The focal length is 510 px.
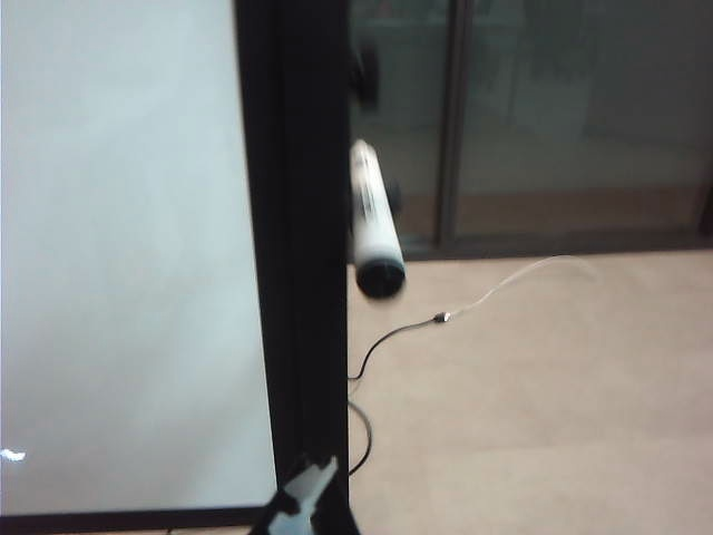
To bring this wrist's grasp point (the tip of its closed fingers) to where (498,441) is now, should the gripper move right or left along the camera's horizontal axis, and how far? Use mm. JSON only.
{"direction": "right", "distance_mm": 329}

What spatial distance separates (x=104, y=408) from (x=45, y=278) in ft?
0.225

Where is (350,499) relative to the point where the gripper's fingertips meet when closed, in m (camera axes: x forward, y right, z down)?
(0.962, -0.017, 0.449)

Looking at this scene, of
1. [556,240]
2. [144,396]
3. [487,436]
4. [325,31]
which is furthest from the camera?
[556,240]

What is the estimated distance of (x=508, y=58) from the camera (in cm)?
145.4

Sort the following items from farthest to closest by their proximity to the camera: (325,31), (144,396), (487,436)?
1. (487,436)
2. (144,396)
3. (325,31)

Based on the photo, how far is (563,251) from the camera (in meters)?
1.794

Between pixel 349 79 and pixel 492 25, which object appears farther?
pixel 492 25

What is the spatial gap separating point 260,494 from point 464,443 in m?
1.019

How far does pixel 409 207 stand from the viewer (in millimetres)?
1683

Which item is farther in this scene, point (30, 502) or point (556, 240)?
point (556, 240)

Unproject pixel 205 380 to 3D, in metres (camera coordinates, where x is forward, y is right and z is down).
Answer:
(0.228, -0.071, 0.052)

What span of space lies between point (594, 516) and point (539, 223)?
38.18 inches

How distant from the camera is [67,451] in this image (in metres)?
0.243

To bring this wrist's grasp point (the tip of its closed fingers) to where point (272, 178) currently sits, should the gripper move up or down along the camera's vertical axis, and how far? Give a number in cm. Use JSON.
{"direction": "up", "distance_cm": 6.8}

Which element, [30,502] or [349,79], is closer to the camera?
[349,79]

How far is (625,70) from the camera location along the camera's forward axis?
4.902 ft

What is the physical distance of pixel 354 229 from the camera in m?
0.180

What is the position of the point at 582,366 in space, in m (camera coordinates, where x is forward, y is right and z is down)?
(1.425, 0.614, 0.281)

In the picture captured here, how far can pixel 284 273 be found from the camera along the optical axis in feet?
0.643

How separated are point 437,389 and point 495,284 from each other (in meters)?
0.490

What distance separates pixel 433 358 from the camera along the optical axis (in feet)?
4.772

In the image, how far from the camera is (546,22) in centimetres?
141.2

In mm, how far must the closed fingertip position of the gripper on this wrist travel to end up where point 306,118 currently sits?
113

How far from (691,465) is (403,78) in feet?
3.992

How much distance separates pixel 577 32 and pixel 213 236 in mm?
1542

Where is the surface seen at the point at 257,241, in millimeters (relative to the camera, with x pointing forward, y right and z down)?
(194, -40, -9)
